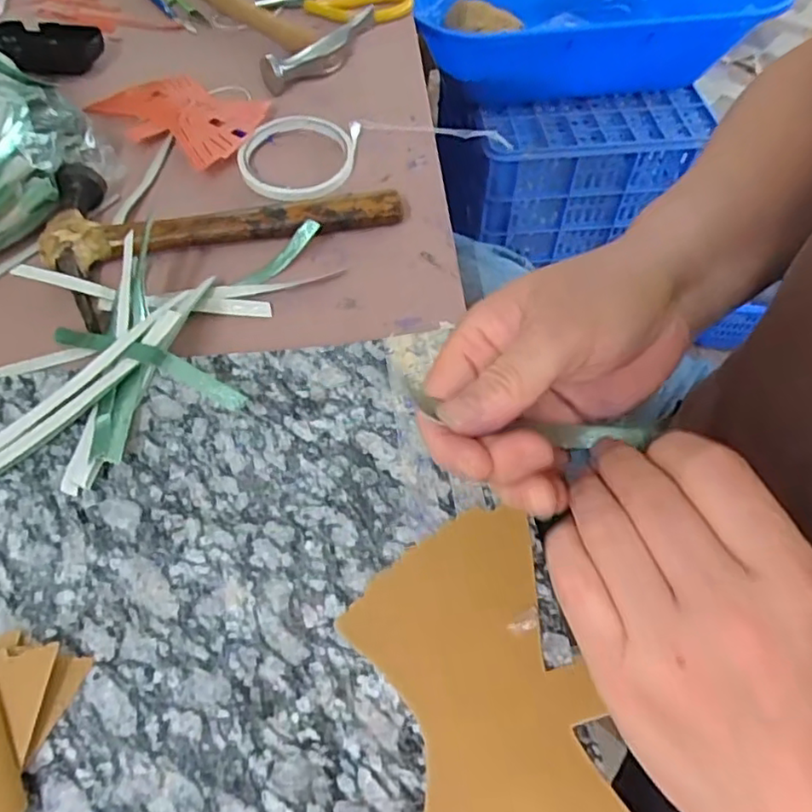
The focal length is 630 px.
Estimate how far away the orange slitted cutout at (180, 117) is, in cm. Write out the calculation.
Edge pixels: (88, 105), (238, 149)
Physical size ≈ 12.9 cm
Apparent size = sqrt((238 - 88)^2 + (149 - 105)^2) = 156 px
Distance = focal length * physical size / apparent size = 630 * 12.9 / 156 = 52.1 cm
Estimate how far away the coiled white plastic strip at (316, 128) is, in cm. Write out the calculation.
Edge pixels: (236, 158), (355, 158)
Physical size ≈ 9.1 cm
Apparent size = 355 - 236 = 119 px
Distance = focal length * physical size / apparent size = 630 * 9.1 / 119 = 48.2 cm
